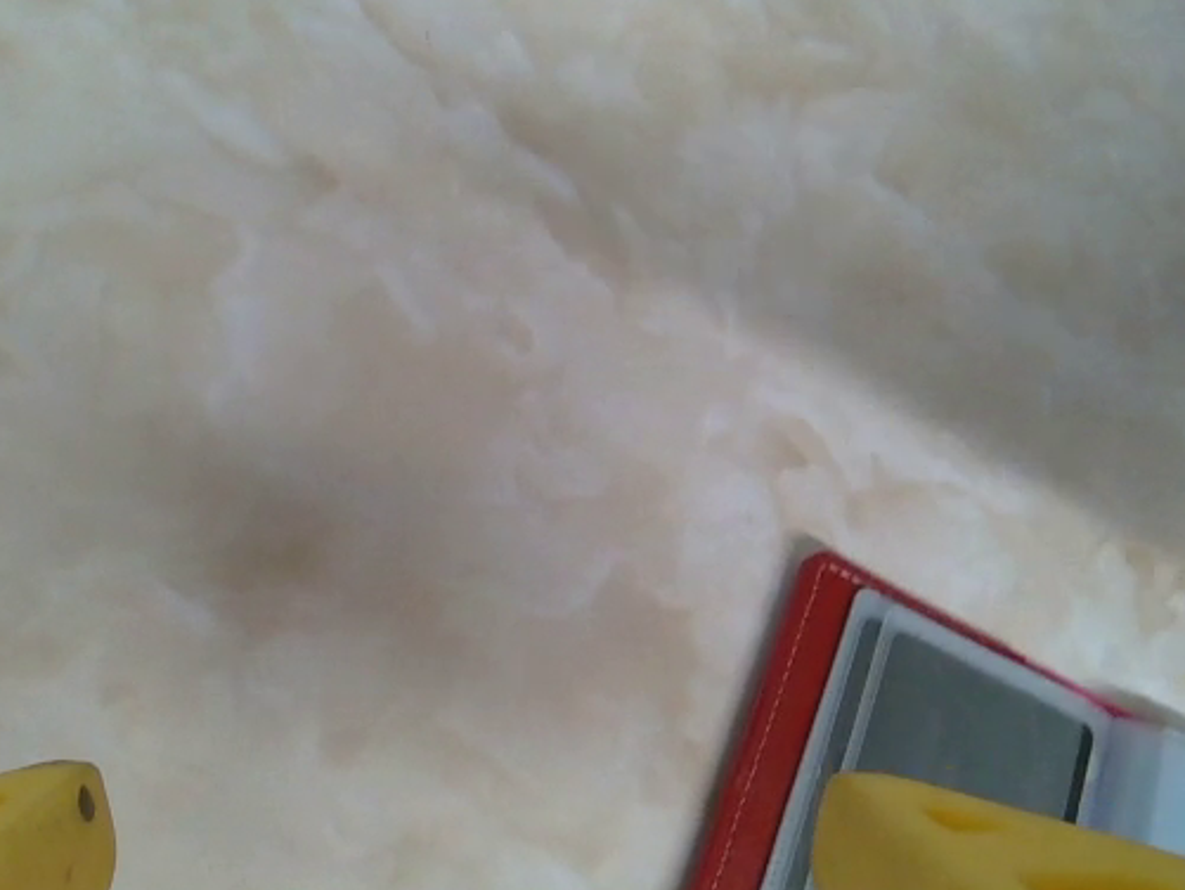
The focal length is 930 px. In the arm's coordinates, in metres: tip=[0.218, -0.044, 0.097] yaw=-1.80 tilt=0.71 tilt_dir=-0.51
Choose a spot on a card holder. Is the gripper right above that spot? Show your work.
Card holder: pixel (760, 846)
Where the gripper would land: (354, 750)
Offset right in the picture ~ 0.083 m
Offset up in the picture ~ -0.020 m
Picture right, in the arm's axes = (cos(yaw), sin(yaw)) = (cos(-1.80), sin(-1.80)) = (-0.227, -0.974)
Picture up, in the arm's axes = (-sin(yaw), cos(yaw)) = (0.974, -0.227)
Move = offset right * picture right + offset up * picture up = 0.083 * (-0.227, -0.974) + (-0.020) * (0.974, -0.227) = (-0.038, -0.076) m
Target = tip + move = (0.218, -0.044) + (-0.038, -0.076) = (0.180, -0.120) m
Length of the move = sqrt((-0.038)**2 + (-0.076)**2) = 0.085 m
Lined up (within 0.02 m)? 0.085 >= 0.02, so no
